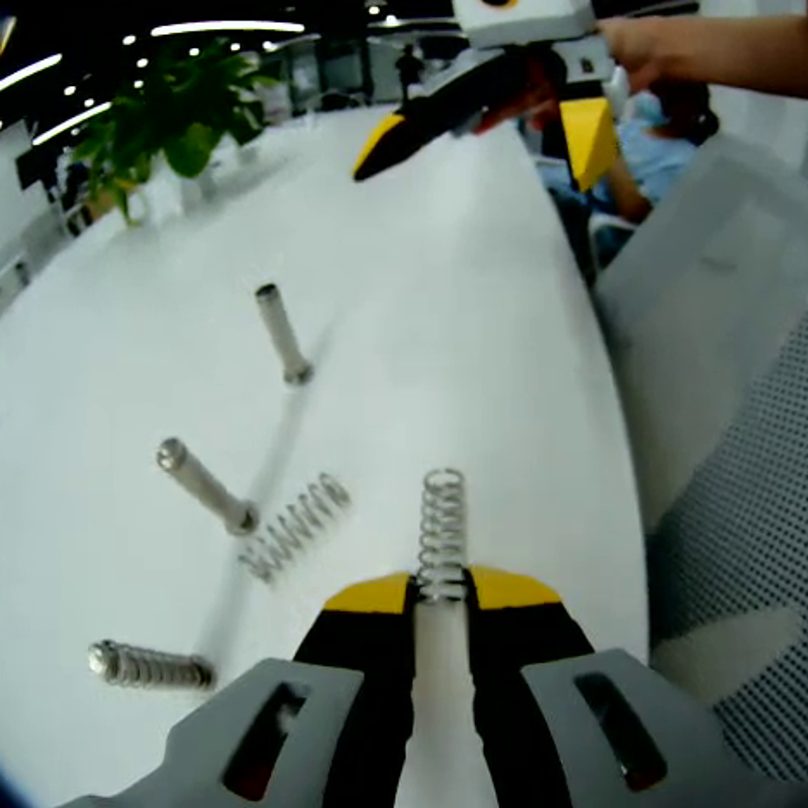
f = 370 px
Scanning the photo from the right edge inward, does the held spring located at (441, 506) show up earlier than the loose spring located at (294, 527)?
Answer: yes
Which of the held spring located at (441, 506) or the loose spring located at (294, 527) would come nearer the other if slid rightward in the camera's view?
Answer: the loose spring
